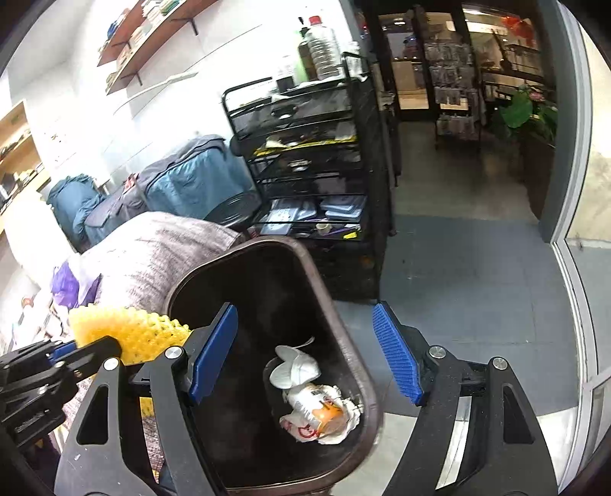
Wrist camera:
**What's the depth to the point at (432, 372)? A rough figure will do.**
about 7 cm

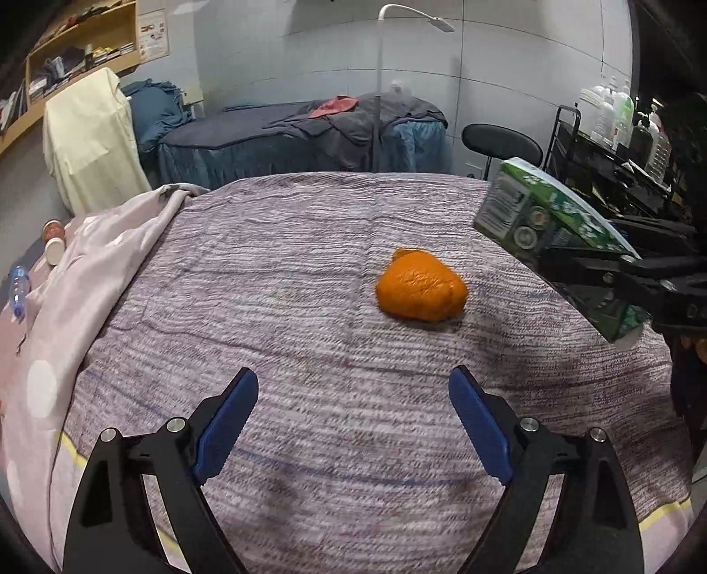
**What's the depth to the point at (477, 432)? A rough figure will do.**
about 8 cm

